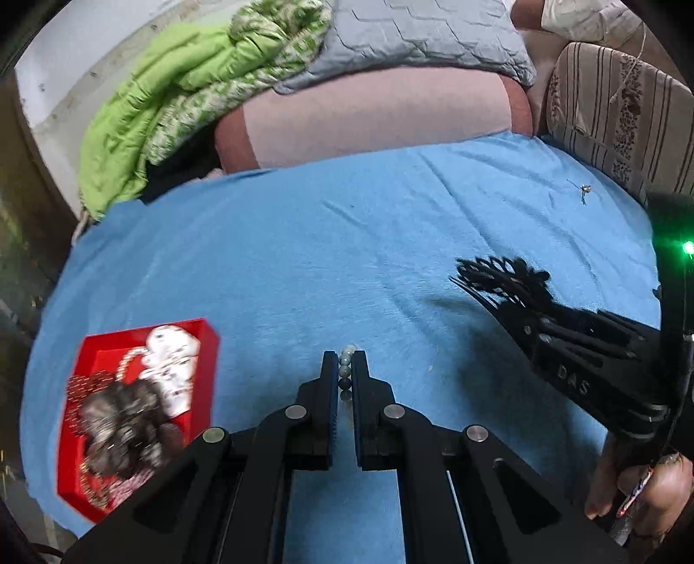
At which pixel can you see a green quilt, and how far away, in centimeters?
(173,100), 42.9 centimeters

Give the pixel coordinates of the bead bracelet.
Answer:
(345, 369)

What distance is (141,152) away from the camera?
1.525 feet

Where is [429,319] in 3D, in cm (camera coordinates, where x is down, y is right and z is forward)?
(2.5, 7.7, 23.5)

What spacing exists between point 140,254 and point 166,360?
31.3cm

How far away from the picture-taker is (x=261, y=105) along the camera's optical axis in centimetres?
44.8

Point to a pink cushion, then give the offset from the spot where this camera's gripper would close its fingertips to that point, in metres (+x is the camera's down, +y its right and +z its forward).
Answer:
(382,116), offset (-0.399, 0.078, 0.339)

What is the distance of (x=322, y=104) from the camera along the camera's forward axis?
450mm

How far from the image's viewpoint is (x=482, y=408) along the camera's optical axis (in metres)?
0.175

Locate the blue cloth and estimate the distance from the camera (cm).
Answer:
(347,260), 29.8 cm

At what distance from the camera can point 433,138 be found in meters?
0.505

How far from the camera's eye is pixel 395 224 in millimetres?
326

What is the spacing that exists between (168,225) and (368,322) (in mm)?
433

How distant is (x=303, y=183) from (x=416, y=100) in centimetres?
31.1

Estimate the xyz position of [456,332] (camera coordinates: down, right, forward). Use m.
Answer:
(0.037, 0.100, 0.222)

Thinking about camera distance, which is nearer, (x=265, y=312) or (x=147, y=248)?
(x=265, y=312)

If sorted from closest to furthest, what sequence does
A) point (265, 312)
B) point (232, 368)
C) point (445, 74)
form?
1. point (232, 368)
2. point (265, 312)
3. point (445, 74)

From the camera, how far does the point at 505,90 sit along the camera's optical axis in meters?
0.427

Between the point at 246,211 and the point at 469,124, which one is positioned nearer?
the point at 246,211

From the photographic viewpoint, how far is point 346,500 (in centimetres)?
14.7

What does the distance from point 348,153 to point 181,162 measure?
0.409 metres

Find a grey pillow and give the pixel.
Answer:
(425, 39)
